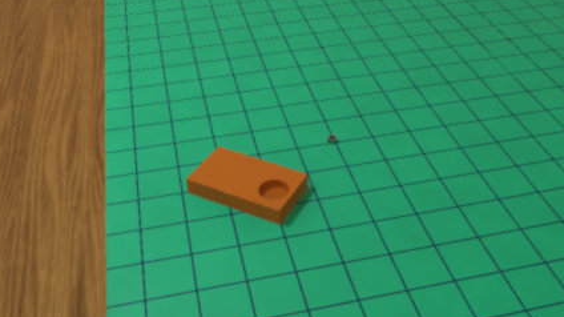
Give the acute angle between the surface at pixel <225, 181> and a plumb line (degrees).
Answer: 90°
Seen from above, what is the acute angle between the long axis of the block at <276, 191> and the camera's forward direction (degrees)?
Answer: 61°
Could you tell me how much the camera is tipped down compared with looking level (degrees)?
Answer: 38°
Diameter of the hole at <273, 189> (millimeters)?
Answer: 38 millimetres
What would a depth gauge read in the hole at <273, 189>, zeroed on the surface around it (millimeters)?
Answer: 11 millimetres
